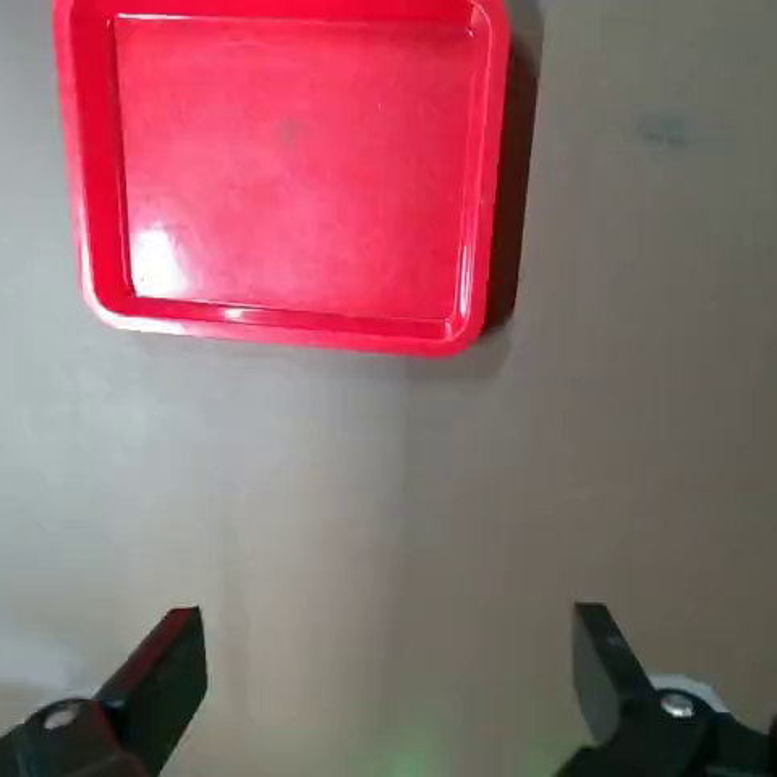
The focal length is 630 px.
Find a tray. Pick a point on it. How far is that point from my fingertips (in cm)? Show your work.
Where the fingertips would meet: at (393, 611), depth ≈ 15.6 cm
Tray: at (298, 162), depth ≈ 48.7 cm
Forward = object depth - fingertip depth = 48.7 - 15.6 = 33.1 cm
Right of the fingertips ≈ -9.2 cm
Down from the fingertips ≈ -23.3 cm
Straight-line distance = √(forward² + right² + down²) = √(33.1² + (-9.2)² + (-23.3)²) = 41.5 cm
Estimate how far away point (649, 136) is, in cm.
45.4
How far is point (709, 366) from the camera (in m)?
0.495
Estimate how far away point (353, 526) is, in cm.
57.3
